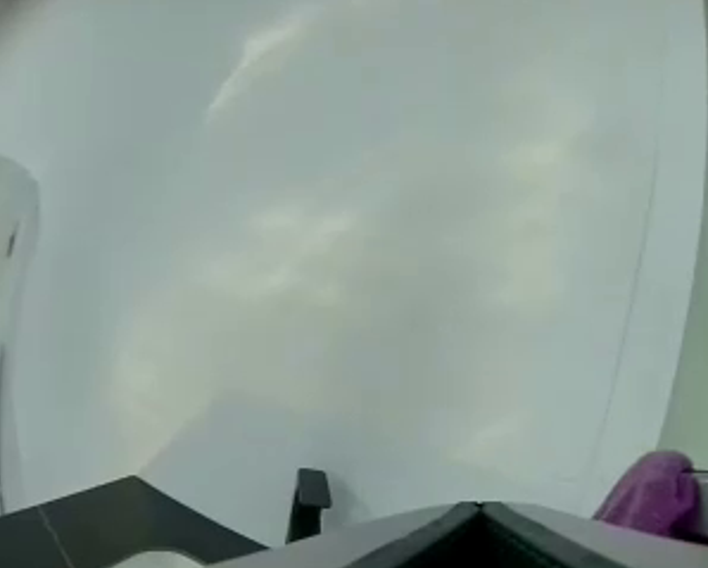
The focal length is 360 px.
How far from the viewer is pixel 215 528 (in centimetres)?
59.8

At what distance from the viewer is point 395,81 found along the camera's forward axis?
0.634 meters

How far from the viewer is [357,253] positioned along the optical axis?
591mm

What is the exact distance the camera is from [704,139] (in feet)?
1.368

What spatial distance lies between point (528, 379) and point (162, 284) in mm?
703

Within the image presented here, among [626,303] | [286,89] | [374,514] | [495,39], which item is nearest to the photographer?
[626,303]

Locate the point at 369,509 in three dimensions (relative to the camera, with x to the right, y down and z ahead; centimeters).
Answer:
(0.6, 35.3, 50.9)

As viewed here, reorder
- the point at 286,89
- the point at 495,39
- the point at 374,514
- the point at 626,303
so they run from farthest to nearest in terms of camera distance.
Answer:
the point at 286,89, the point at 495,39, the point at 374,514, the point at 626,303

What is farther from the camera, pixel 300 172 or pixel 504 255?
pixel 300 172

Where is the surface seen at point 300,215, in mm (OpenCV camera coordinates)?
(-93, -118, 642)

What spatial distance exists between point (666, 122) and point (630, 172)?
0.457 ft

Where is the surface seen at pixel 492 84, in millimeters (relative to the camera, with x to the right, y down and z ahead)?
(221, -362, 569)

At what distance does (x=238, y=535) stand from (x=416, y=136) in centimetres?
77.3

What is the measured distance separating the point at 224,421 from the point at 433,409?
0.376m

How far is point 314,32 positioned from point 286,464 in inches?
33.34

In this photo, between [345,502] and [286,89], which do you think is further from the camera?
[286,89]

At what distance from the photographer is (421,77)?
618mm

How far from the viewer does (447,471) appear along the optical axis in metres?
0.476

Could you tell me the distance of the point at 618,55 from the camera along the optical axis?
1.639 feet

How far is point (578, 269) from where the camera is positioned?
1.515 ft

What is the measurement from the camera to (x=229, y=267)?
0.677m

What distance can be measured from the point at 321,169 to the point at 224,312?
0.987 feet

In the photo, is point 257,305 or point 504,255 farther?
point 257,305
